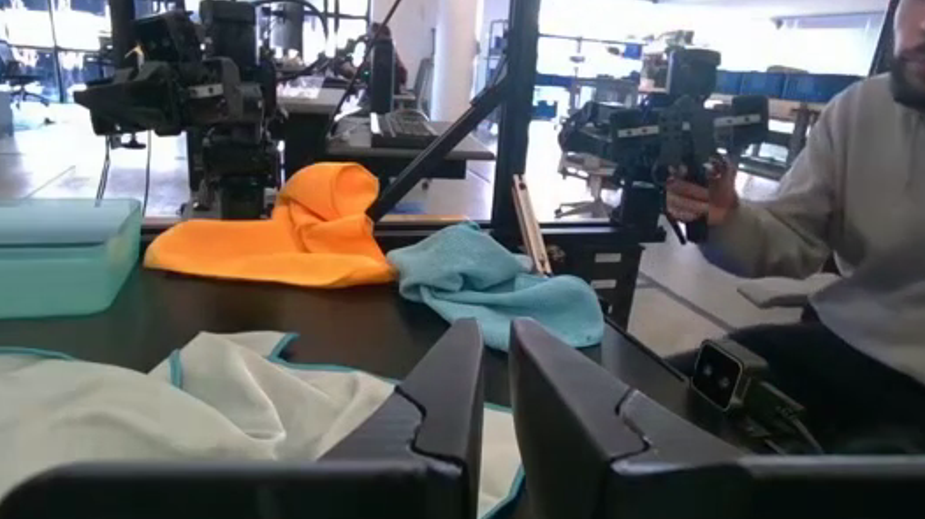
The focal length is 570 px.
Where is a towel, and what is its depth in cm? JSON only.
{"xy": [310, 248], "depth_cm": 66.7}
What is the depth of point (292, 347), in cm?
49.1
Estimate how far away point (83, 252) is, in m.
0.523
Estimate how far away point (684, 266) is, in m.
3.645
